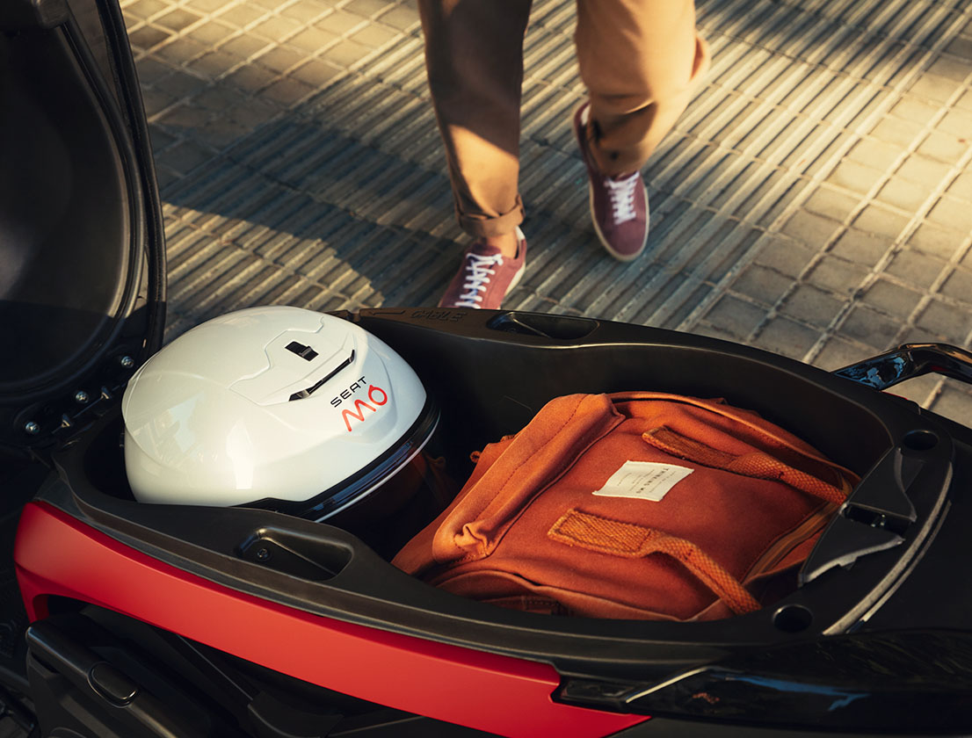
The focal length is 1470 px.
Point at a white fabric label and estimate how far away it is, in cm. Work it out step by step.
Pixel: (643, 481)
Edge pixels: (594, 492), (691, 473)
Size in the image = sqrt((691 - 594)**2 + (492 - 473)**2) = 99 px
Actual size ~ 7.9 cm
Distance = focal length * actual size / size in the image = 1470 * 7.9 / 99 = 117.3 cm
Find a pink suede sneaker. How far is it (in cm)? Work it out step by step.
Pixel: (614, 201)
Edge pixels: (577, 108), (635, 257)
Size in the image = sqrt((635 - 577)**2 + (257 - 108)**2) = 160 px
Actual size ~ 22.6 cm
Distance = focal length * actual size / size in the image = 1470 * 22.6 / 160 = 207.6 cm
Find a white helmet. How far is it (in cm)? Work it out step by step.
Pixel: (273, 415)
Edge pixels: (125, 423), (431, 402)
Size in the image = sqrt((431 - 125)**2 + (423 - 402)**2) = 307 px
Actual size ~ 26.1 cm
Distance = focal length * actual size / size in the image = 1470 * 26.1 / 307 = 125.0 cm
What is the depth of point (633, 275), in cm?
206.9
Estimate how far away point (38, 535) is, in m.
1.280
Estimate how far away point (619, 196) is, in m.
2.055
